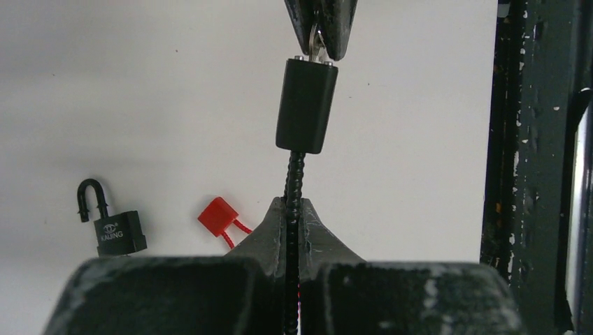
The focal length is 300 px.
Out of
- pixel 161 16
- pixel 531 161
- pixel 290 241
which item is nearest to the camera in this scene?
pixel 290 241

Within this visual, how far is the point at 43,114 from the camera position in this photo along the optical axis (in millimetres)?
386

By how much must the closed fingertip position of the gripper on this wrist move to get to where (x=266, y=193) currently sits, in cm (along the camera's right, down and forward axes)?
(-3.3, 1.1, 18.6)

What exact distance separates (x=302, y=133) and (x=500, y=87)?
27.6cm

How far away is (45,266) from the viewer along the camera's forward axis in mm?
398

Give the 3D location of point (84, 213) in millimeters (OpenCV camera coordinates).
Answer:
(-271, 57, 376)

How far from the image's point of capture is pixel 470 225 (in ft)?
0.979

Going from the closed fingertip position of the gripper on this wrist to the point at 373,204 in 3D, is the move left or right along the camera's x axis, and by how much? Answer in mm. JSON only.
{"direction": "right", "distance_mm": 81}

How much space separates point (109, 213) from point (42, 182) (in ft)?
0.357

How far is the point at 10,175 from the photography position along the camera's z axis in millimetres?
401

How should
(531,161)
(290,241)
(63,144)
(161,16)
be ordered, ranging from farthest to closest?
(63,144)
(161,16)
(531,161)
(290,241)

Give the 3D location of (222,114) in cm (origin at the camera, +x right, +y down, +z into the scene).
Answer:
(-8.6, -6.1, 33.9)

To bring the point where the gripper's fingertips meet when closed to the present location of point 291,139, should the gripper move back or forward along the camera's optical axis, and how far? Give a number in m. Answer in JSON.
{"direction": "back", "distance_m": 0.046}

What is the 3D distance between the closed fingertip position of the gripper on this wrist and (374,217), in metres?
0.188

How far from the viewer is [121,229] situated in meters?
0.345

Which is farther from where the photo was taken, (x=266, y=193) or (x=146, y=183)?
(x=146, y=183)

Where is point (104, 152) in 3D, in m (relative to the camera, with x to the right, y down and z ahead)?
(-0.242, -0.020, 0.372)

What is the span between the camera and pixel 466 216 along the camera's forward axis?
0.299m

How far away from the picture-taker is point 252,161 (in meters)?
0.336

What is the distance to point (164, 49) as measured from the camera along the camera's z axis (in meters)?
0.348

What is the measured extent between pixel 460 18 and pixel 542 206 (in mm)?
197

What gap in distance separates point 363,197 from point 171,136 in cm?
23.1

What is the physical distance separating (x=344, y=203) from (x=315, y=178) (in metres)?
0.041

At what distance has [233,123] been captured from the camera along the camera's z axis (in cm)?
33.8

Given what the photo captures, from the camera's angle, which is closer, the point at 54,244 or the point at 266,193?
the point at 266,193

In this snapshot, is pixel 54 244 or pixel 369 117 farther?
pixel 54 244

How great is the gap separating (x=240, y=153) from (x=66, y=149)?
0.236m
